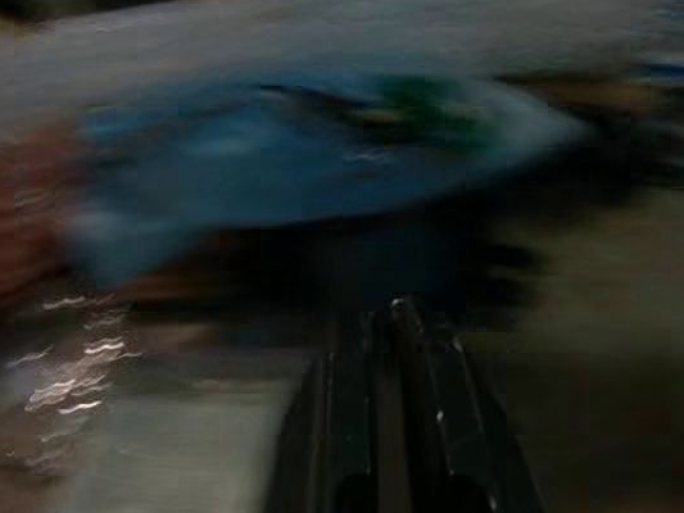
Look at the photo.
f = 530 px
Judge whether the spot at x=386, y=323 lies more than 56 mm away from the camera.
Yes
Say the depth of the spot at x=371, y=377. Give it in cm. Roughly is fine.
Looks like 8 cm.
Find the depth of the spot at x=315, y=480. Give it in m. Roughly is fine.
The depth is 0.06 m.
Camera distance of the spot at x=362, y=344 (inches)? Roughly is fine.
3 in from the camera.
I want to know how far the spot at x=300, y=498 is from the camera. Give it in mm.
62 mm or so.
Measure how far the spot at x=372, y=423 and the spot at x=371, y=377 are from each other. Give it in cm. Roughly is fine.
They're about 1 cm apart.
